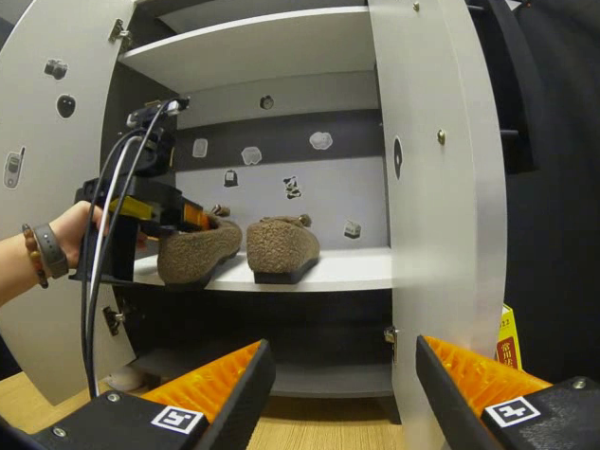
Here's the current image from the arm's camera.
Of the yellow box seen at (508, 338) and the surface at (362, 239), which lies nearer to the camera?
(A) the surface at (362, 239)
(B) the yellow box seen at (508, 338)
(B) the yellow box seen at (508, 338)
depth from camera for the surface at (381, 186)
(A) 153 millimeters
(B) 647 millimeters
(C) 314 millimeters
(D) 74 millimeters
(B) 647 millimeters
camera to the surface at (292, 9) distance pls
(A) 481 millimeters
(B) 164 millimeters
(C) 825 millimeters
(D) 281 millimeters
(A) 481 millimeters
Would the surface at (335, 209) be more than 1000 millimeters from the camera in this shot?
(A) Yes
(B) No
(B) No
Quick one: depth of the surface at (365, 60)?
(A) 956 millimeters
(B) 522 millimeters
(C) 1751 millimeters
(B) 522 millimeters
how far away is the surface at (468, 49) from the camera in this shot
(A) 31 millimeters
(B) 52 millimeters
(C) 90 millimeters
(C) 90 millimeters
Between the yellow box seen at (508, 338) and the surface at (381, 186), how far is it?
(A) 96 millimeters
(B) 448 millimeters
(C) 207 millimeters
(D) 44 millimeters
(B) 448 millimeters
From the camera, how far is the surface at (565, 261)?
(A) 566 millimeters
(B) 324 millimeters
(A) 566 millimeters
